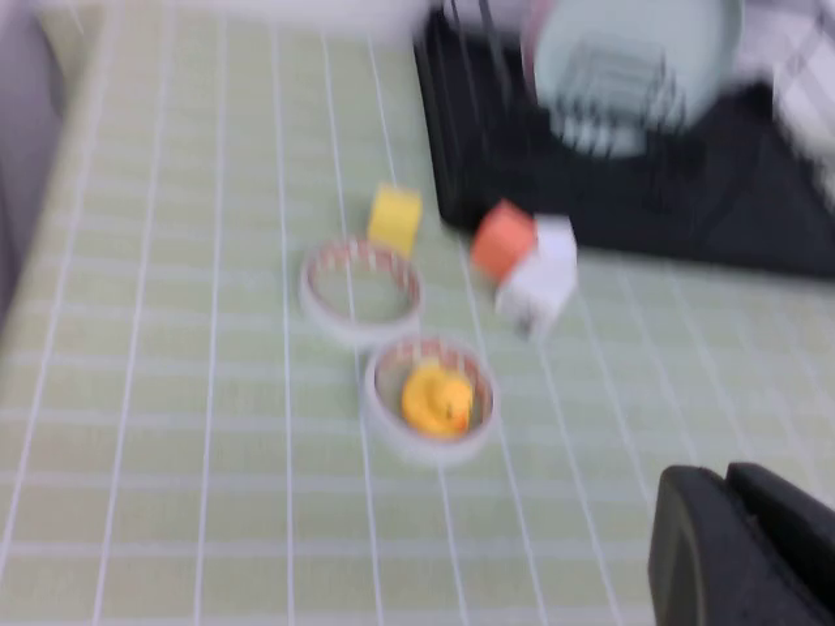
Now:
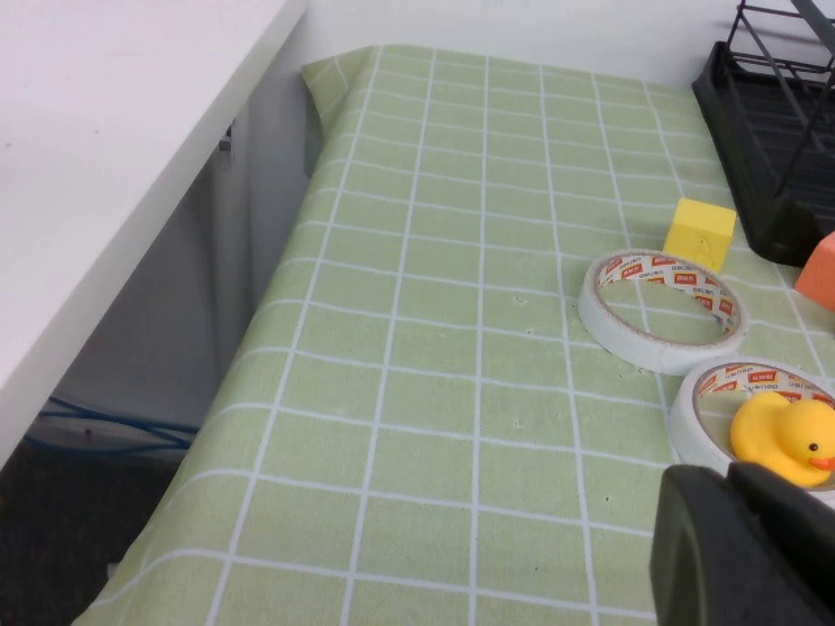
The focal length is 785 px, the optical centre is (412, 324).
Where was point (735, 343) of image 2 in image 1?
[415, 317]
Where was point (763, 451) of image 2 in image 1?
[420, 415]
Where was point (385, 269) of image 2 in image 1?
[129, 265]
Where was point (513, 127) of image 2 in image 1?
[248, 99]
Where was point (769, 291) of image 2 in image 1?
[450, 263]
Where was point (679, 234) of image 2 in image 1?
[379, 221]
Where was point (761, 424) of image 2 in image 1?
[420, 393]
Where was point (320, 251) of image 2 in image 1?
[65, 253]
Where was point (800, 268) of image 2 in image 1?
[474, 238]
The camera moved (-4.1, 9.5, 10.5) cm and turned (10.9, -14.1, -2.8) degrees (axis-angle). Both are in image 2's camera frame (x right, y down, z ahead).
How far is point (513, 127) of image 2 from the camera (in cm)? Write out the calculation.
Same point in image 1: (248, 99)
Lens distortion: small
Without the rotation = (248, 99) rotated by (-10.9, 14.1, 2.8) degrees = (453, 255)
Parallax in y = 255 - 127 = 128 px
Pixels from centre = 255 - 324 = -69 px
Depth = (focal length * move down - pixels from centre * move ahead) / parallax = (785 * 9.5 - (-69) * 10.5) / 128 = (7457.5 - (-724.5)) / 128 = 8182 / 128 = 63.9 cm
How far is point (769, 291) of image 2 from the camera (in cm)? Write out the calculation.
Same point in image 1: (450, 263)
Lens distortion: small
Without the rotation = (450, 263) rotated by (-10.9, 14.1, 2.8) degrees = (650, 421)
Parallax in y = 421 - 291 = 130 px
Pixels from centre = 421 - 324 = 97 px
Depth = (focal length * move down - pixels from centre * move ahead) / parallax = (785 * 9.5 - 97 * 10.5) / 130 = (7457.5 - 1018.5) / 130 = 6439 / 130 = 49.5 cm
